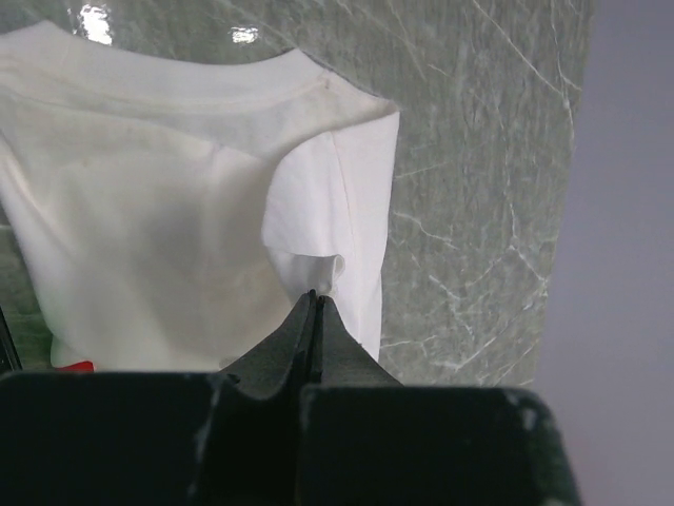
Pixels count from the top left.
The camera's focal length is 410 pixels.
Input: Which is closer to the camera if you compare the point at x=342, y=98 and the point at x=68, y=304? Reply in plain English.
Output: The nearer one is the point at x=68, y=304.
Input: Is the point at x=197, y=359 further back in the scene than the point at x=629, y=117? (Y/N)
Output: N
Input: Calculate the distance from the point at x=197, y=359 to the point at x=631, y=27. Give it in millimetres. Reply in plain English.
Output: Best guess: 661 mm.
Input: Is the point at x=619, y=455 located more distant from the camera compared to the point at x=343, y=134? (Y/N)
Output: Y
